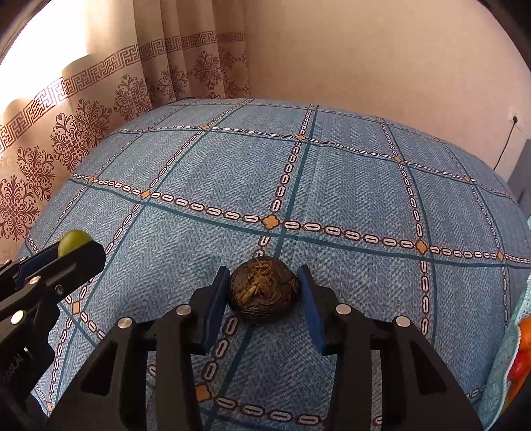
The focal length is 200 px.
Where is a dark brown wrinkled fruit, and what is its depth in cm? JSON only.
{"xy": [264, 295], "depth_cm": 9.9}
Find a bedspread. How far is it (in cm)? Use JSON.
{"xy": [348, 185], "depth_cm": 17.2}
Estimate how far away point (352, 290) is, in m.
0.12
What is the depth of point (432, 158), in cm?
20.8
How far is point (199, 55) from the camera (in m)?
0.48
